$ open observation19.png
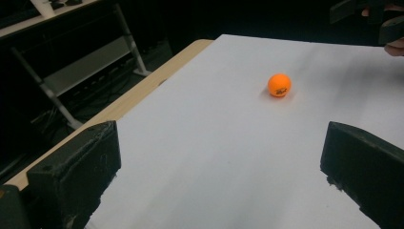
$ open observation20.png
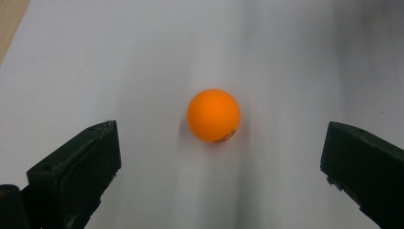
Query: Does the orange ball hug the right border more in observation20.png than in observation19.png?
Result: no
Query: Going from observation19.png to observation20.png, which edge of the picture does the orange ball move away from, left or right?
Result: right
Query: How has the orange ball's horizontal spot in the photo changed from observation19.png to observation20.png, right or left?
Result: left
